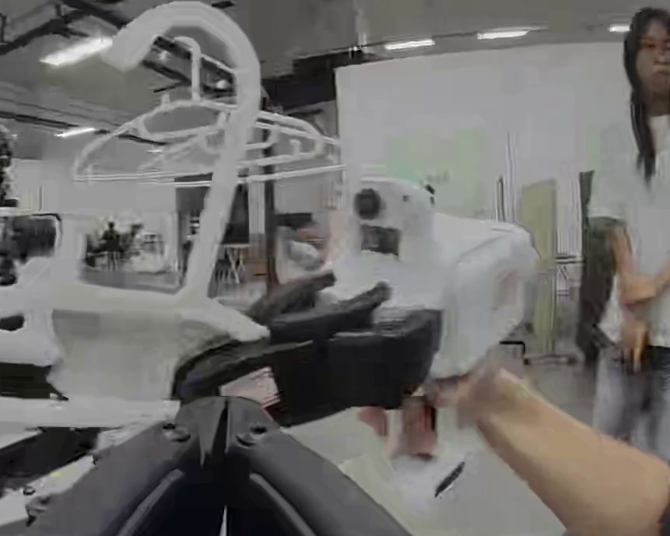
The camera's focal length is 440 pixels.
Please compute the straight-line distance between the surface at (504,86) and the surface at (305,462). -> 5137 mm
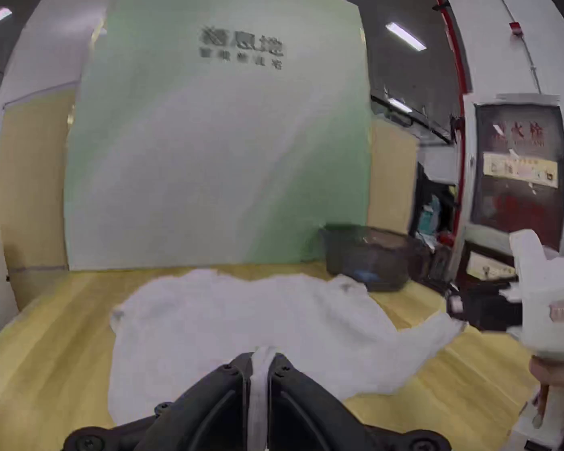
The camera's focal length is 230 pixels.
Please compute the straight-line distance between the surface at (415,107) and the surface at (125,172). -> 7668 mm
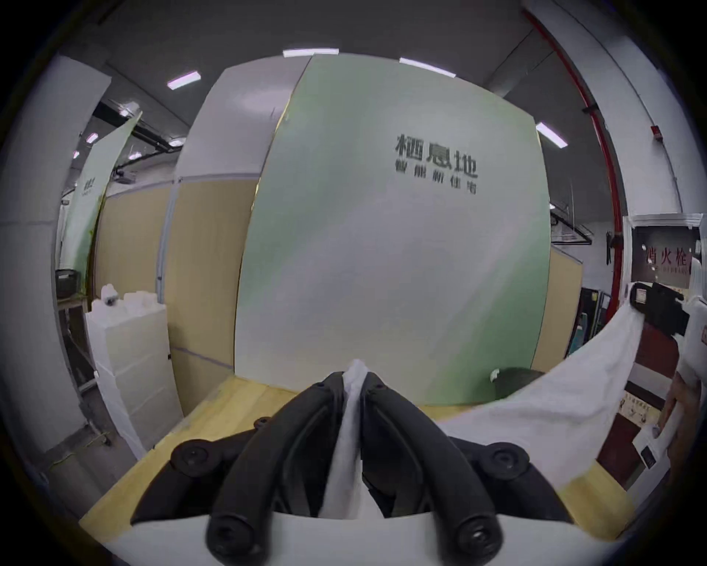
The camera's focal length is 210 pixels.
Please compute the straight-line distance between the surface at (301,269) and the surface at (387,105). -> 662 mm
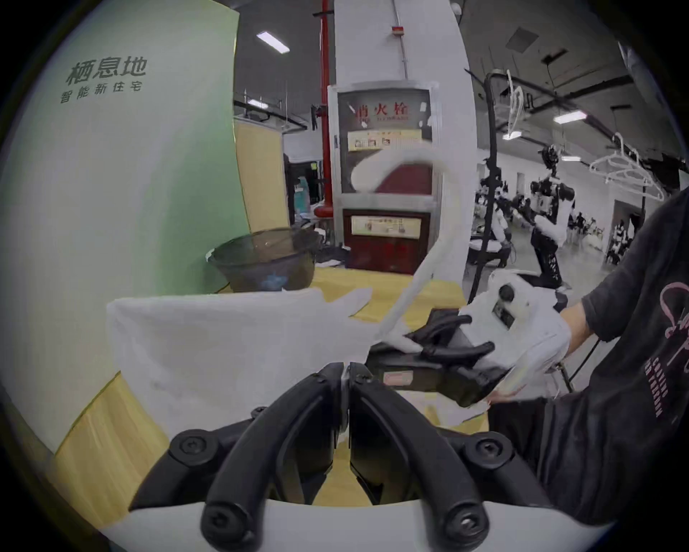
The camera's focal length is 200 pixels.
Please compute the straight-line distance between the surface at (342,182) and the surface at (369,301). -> 944 mm
